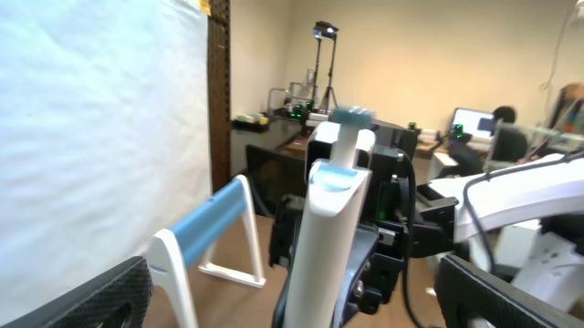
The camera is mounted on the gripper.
**Question:** Is the pipette near x=333, y=229 sitting left or right of the fingertips?
**Answer:** Right, as far as I can tell.

**Question:** How far ahead along the tool axis is the pipette near x=333, y=229 from the TCP? Use millimetres.
**Answer:** 24 millimeters in the pointing direction.

